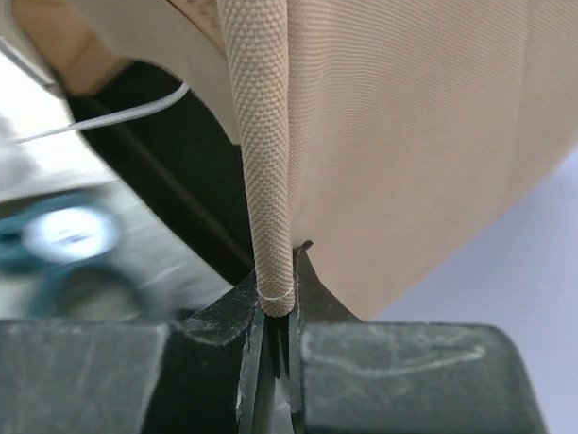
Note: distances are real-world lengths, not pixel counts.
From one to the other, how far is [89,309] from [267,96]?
50.5 centimetres

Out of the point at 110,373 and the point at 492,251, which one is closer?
the point at 110,373

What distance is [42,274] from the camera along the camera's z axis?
1.554ft

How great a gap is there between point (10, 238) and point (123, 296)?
0.495 feet

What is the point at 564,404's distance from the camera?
441 millimetres

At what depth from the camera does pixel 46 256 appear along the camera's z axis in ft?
1.592

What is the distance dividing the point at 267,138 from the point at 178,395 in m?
0.051

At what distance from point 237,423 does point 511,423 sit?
0.162 ft

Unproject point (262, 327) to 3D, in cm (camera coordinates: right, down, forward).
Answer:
(-0.6, 2.3, 7.9)

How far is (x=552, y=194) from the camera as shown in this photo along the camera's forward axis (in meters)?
0.418

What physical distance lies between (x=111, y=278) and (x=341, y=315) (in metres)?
0.509

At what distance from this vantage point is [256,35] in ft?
0.214

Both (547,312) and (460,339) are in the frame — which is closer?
(460,339)

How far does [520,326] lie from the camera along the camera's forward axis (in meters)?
0.460

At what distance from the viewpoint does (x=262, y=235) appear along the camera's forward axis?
0.090 metres

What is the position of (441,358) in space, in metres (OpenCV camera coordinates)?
(0.013, 0.012, 0.032)

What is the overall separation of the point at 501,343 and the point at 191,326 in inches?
2.30

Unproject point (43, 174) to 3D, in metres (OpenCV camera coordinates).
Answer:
(-0.327, -0.057, 0.501)

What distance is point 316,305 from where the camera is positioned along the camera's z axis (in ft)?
0.292

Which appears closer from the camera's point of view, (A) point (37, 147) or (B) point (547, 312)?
(B) point (547, 312)

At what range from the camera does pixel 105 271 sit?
519mm

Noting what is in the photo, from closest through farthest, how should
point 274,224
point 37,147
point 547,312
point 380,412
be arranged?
1. point 380,412
2. point 274,224
3. point 547,312
4. point 37,147

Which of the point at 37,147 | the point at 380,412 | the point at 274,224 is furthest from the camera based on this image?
the point at 37,147
